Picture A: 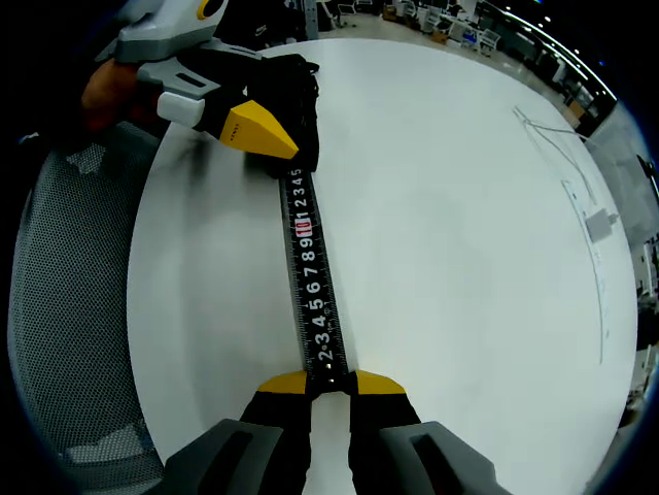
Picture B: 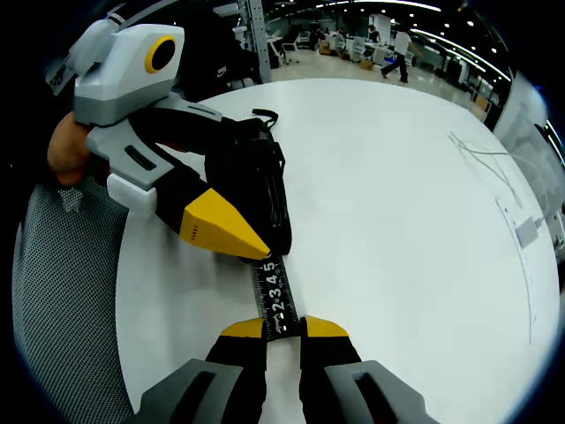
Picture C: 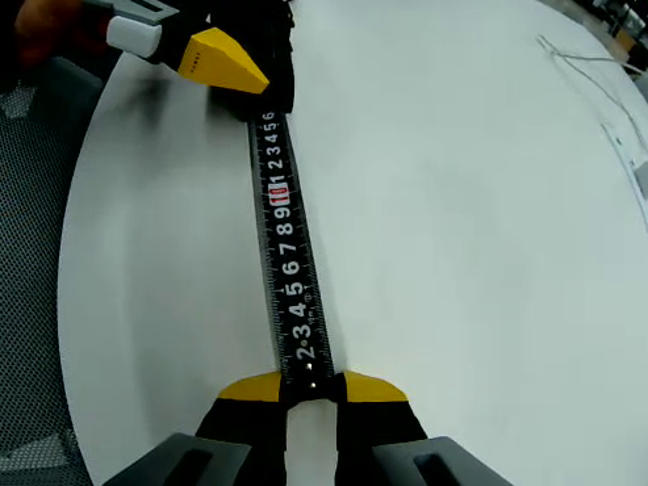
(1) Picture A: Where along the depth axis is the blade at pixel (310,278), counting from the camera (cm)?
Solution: 12.2 cm.
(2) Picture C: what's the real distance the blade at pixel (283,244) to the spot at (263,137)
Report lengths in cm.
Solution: 6.6 cm.
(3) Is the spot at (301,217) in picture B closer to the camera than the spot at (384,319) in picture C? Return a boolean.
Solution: False
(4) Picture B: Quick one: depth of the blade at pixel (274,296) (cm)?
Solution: 11.4 cm.
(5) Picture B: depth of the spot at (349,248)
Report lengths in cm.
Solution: 14.5 cm.
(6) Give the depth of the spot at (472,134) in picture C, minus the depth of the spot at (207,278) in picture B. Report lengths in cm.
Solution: 2.3 cm.
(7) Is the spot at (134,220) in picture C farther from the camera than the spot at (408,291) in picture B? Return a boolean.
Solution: True
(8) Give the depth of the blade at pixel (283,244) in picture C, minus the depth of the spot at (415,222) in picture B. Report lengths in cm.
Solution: -2.9 cm.
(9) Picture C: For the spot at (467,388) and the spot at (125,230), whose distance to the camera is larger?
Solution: The spot at (125,230).
